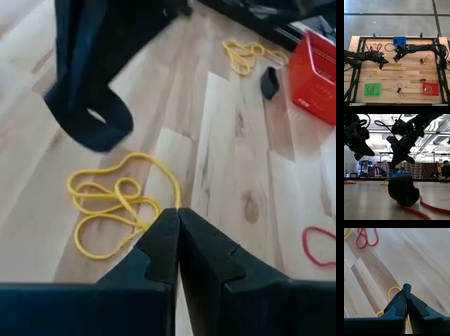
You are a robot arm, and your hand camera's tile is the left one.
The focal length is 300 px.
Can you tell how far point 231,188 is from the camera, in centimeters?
30.7
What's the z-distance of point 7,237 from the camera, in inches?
7.5
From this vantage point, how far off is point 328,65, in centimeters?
54.7
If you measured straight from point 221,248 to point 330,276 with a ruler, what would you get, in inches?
11.0
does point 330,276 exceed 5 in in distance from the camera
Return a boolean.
true
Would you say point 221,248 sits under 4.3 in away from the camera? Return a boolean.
true
